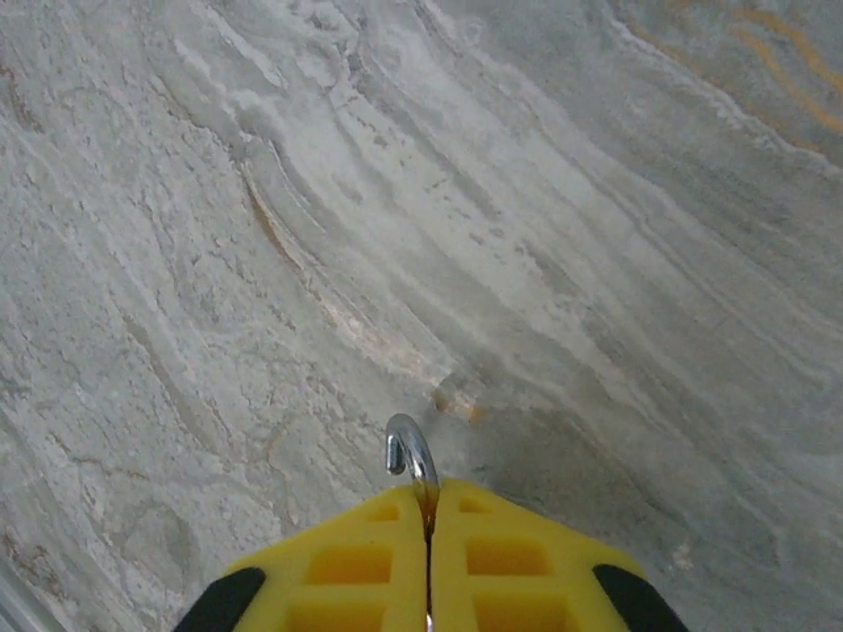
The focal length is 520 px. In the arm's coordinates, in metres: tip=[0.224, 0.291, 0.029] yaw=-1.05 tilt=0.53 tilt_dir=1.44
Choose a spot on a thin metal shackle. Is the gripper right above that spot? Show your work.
Thin metal shackle: pixel (411, 454)
Going straight down, the gripper lands at: (461, 475)
Error right in the image ≈ -0.007 m
Error up in the image ≈ 0.008 m
Image right, in the arm's axes = (cos(yaw), sin(yaw)) = (cos(-1.05), sin(-1.05)) = (0.498, -0.867)
Image up, in the arm's axes = (-sin(yaw), cos(yaw)) = (0.867, 0.498)
Move = error right * image right + error up * image up = -0.007 * (0.498, -0.867) + 0.008 * (0.867, 0.498) = (0.003, 0.010) m
Goal = tip + move = (0.224, 0.291) + (0.003, 0.010) = (0.227, 0.301) m
Distance to move = sqrt(0.003^2 + 0.010^2) = 0.010 m
Lined up (within 0.02 m)? 0.010 < 0.02, so yes
